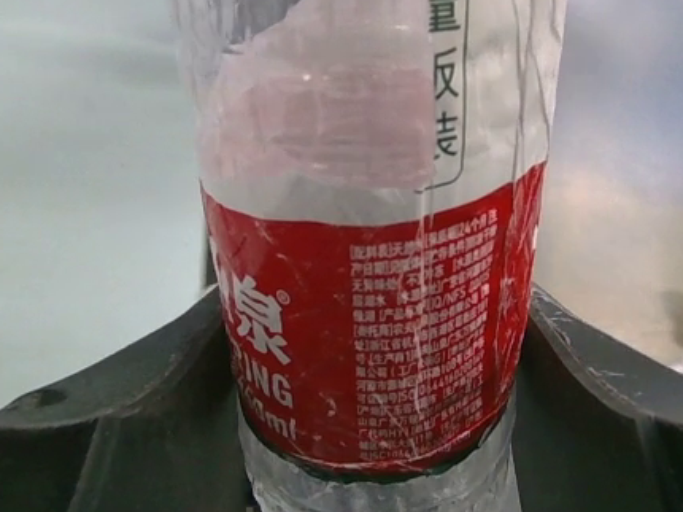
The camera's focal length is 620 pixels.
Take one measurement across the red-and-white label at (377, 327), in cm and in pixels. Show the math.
Actual span ~ 4.8 cm
Edge pixels: (231, 340), (527, 314)
Apparent span = sqrt((527 - 231)**2 + (340 - 314)**2) = 297 px
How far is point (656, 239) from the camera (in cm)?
53.2
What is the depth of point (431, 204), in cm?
7.7
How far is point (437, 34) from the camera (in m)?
0.070
